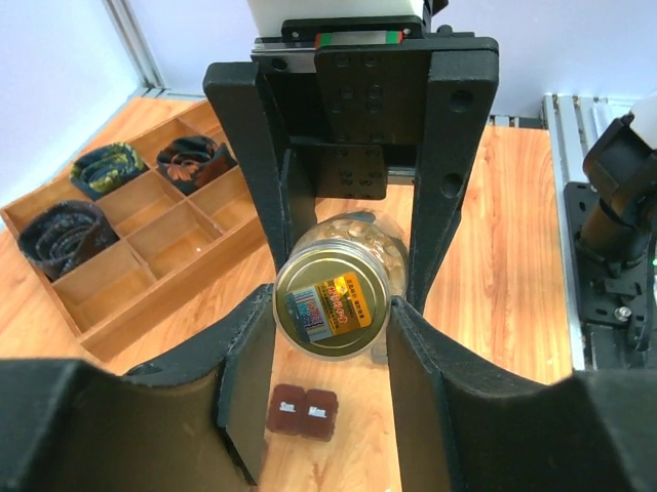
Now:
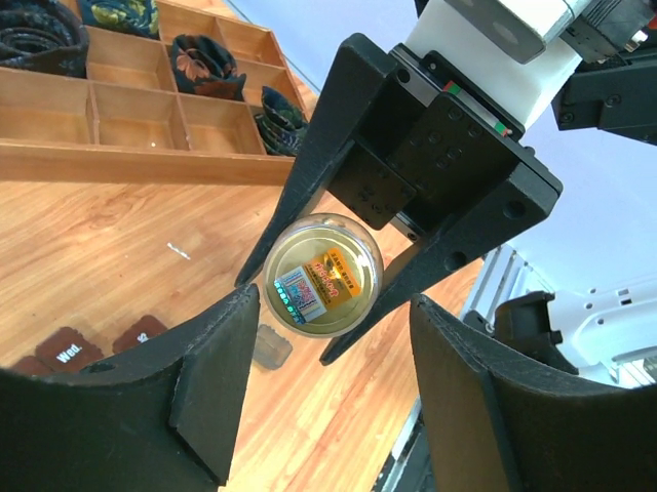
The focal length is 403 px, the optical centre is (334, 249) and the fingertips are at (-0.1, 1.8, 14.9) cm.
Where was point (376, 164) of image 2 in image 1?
[329, 150]
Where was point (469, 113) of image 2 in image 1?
[351, 49]
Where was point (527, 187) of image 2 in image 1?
[453, 71]
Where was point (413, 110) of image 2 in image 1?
[314, 82]
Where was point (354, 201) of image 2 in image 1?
[345, 189]
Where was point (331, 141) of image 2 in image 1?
[266, 167]
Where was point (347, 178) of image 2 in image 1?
[322, 177]
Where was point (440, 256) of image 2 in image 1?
[435, 190]
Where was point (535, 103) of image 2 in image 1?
out of view
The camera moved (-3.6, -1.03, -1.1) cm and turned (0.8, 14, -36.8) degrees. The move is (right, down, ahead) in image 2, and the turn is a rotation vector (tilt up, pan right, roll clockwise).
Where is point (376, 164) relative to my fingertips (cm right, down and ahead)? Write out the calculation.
Same point in image 1: (329, 150)
Lens distortion: small
With the camera's turn undone = (329, 150) rotated by (-0.8, -14, 36.8) degrees = (296, 140)
Disparity in x = 296 - 376 = -80 px
Pixels from centre = 296 - 334 = -38 px
Depth = (focal length · move right - pixels from centre · move ahead) / disparity = (403 · (-3.6) - (-38) · (-1.1)) / (-80) = (-1450.8 - 41.8) / (-80) = -1492.6 / (-80) = 18.7 cm
Right of the camera = (x - centre x) · depth / focal length = (376 - 334) · 18.7 / 403 = 1.9 cm
Down from the camera = (y - centre y) · depth / focal length = (164 - 249) · 18.7 / 403 = -3.9 cm
From the fingertips = (right, down, depth) - fingertips = (1.9, -3.9, 18.7) - (-0.1, 1.8, 14.9) = (2.0, -5.7, 3.8) cm
Between the fingers? no
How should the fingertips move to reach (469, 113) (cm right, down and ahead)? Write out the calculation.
Same point in image 1: (351, 49)
Lens distortion: small
With the camera's turn undone = (351, 49) rotated by (-0.8, -14, 36.8) degrees = (372, 78)
Disparity in x = 372 - 469 = -97 px
Pixels from centre = 372 - 334 = 38 px
Depth = (focal length · move right - pixels from centre · move ahead) / disparity = (403 · (-3.6) - 38 · (-1.1)) / (-97) = (-1450.8 - (-41.8)) / (-97) = -1409 / (-97) = 14.5 cm
Right of the camera = (x - centre x) · depth / focal length = (469 - 334) · 14.5 / 403 = 4.9 cm
Down from the camera = (y - centre y) · depth / focal length = (113 - 249) · 14.5 / 403 = -4.9 cm
From the fingertips = (right, down, depth) - fingertips = (4.9, -4.9, 14.5) - (-0.1, 1.8, 14.9) = (5.0, -6.7, -0.4) cm
Between the fingers? no
